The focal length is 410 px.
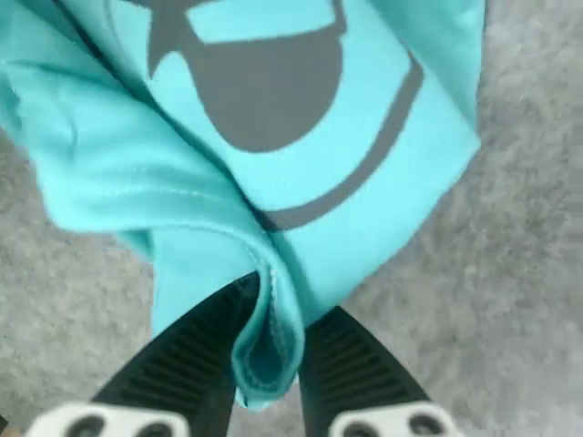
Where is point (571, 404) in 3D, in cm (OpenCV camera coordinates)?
(16.1, 10.7, 23.2)

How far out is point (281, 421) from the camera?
0.237 m

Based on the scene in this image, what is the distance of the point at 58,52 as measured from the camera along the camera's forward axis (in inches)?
5.44

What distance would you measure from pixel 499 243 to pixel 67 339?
213 millimetres

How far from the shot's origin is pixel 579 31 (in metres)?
0.150

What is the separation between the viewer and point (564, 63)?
0.155 meters

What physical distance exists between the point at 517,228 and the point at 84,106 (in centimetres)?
18.1

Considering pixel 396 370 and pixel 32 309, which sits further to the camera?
pixel 32 309

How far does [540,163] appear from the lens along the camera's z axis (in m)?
0.171

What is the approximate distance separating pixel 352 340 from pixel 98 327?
15.3 cm

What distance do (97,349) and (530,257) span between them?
0.216 m

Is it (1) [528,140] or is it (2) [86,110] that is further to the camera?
(1) [528,140]

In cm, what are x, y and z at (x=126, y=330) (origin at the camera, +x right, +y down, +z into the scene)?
(-8.1, 5.8, 20.7)

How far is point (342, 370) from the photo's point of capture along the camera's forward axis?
0.093 m

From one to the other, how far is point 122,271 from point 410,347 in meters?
0.147

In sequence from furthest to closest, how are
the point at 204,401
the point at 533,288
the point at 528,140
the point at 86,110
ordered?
the point at 533,288 > the point at 528,140 > the point at 86,110 > the point at 204,401

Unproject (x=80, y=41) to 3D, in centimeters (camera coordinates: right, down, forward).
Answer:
(-7.1, -6.0, 14.2)

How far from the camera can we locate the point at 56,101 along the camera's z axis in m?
0.140

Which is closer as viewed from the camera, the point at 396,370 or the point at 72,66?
the point at 396,370

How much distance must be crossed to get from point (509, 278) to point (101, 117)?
186 mm

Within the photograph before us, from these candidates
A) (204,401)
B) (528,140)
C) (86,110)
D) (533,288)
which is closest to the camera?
(204,401)

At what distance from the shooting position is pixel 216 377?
92mm

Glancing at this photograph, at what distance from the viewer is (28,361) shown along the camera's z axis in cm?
21.5
